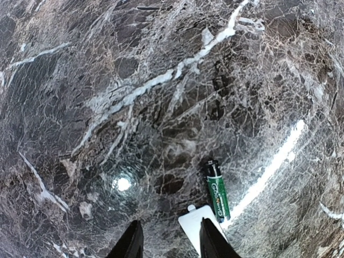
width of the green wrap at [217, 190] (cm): 1.1
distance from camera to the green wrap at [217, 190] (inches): 4.2
